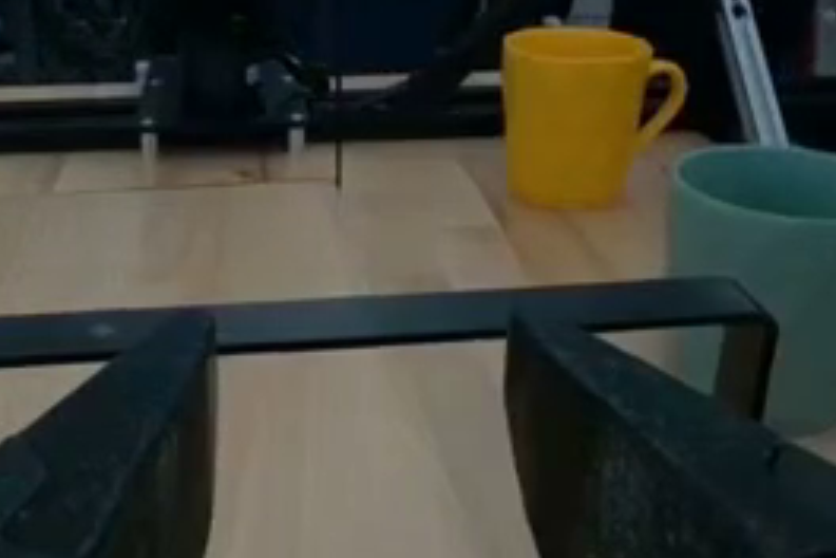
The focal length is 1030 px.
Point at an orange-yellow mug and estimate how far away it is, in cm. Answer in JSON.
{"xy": [577, 71], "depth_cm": 60.1}
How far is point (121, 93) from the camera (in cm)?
84.9
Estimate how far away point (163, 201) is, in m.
0.659
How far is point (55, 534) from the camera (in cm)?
6.1
